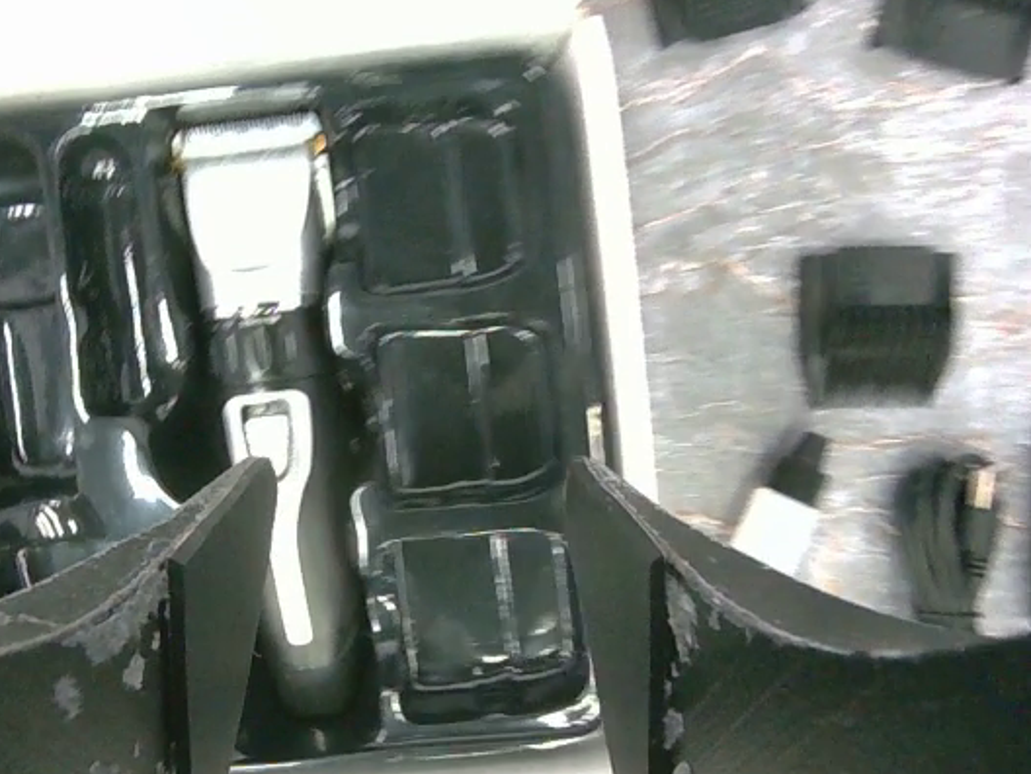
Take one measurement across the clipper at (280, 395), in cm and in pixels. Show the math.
Physical span: about 17.4 cm
Opposite edges: (246, 121), (320, 715)
Apparent span = sqrt((320 - 246)^2 + (715 - 121)^2) = 599 px
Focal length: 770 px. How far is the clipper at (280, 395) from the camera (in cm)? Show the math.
Depth = focal length * physical span / apparent span = 770 * 17.4 / 599 = 22.4 cm
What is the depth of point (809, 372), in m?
0.26
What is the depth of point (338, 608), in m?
0.22
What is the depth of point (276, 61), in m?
0.21
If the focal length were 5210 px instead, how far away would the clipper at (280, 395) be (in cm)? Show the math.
Depth = focal length * physical span / apparent span = 5210 * 17.4 / 599 = 151.3 cm
